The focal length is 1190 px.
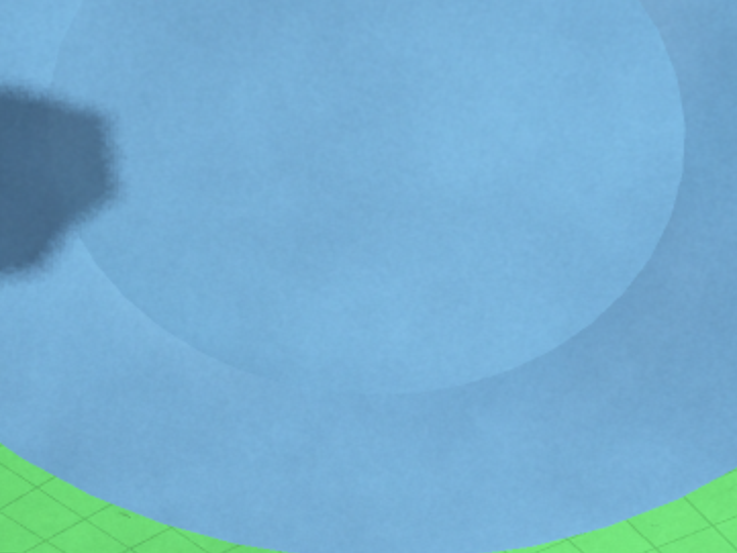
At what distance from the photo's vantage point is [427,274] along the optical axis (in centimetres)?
21.7

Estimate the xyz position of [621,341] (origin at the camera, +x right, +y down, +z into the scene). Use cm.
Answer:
(4.7, 1.2, 22.2)

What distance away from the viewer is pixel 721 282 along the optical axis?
0.684 feet

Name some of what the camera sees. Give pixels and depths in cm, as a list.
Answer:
- plate (376, 170): 20.2 cm

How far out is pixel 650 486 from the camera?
0.237 meters

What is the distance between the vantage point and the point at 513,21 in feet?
0.602

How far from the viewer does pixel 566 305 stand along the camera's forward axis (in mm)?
220

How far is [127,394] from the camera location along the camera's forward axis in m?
0.233

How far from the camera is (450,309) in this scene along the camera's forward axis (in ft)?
0.729

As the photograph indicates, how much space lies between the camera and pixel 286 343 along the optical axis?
230mm
